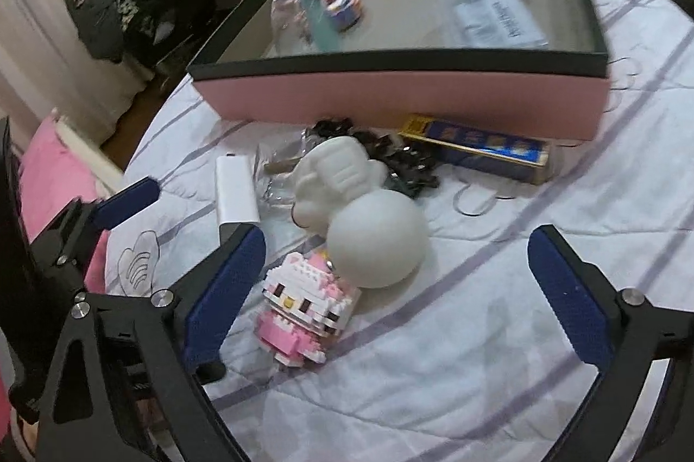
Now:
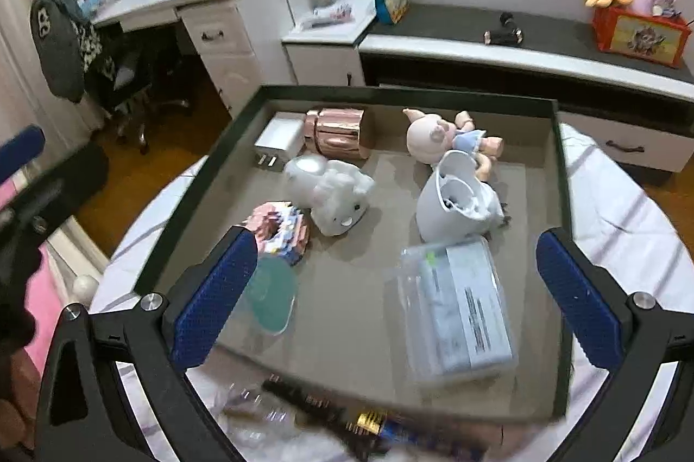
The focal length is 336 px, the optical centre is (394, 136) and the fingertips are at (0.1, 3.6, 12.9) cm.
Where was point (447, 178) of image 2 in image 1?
out of view
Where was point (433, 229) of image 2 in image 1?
out of view
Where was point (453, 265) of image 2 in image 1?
out of view
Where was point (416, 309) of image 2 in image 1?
[450, 18]
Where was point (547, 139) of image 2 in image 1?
out of view
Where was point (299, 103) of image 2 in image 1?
out of view
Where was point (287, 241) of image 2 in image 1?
[346, 1]
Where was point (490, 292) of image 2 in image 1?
[517, 6]
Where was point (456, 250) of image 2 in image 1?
out of view
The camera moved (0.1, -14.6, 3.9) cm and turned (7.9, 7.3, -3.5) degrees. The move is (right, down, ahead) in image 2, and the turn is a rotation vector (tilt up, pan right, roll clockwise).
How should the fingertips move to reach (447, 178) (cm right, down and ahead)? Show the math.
Match in image 1: out of view, so can't triangulate
Depth by eye: about 22.0 cm
Right of the camera = (x - centre x) * depth / focal length = (447 - 394) * 22.0 / 336 = 3.5 cm
Down from the camera = (y - centre y) * depth / focal length = (178 - 136) * 22.0 / 336 = 2.8 cm
From the fingertips = (right, down, depth) - fingertips = (3.5, 2.8, 22.0) - (0.1, 3.6, 12.9) = (3.4, -0.8, 9.1) cm
Between the fingers? no
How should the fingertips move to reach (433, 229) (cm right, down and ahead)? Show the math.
Match in image 1: out of view, so can't triangulate
Depth by eye: about 21.3 cm
Right of the camera = (x - centre x) * depth / focal length = (433 - 394) * 21.3 / 336 = 2.5 cm
Down from the camera = (y - centre y) * depth / focal length = (229 - 136) * 21.3 / 336 = 5.9 cm
From the fingertips = (right, down, depth) - fingertips = (2.5, 5.9, 21.3) - (0.1, 3.6, 12.9) = (2.4, 2.3, 8.4) cm
Between the fingers? no
